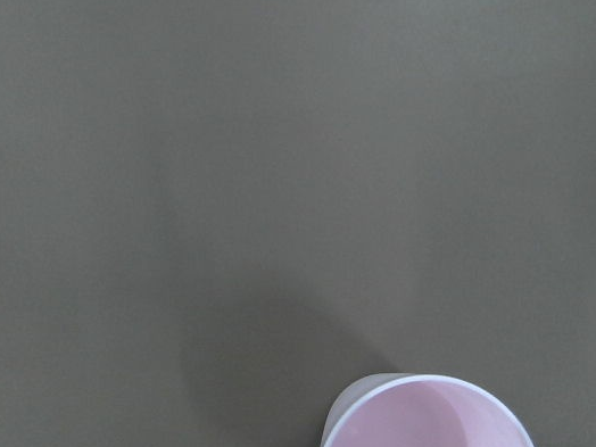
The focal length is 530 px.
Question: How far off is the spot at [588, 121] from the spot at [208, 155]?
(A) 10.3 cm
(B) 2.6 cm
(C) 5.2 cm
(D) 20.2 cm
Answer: D

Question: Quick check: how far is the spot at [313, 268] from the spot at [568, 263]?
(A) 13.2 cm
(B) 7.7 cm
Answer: A

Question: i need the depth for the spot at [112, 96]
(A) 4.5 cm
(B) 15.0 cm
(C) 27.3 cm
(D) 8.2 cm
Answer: C

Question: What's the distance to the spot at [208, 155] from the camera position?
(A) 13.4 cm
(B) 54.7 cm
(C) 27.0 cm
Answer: C

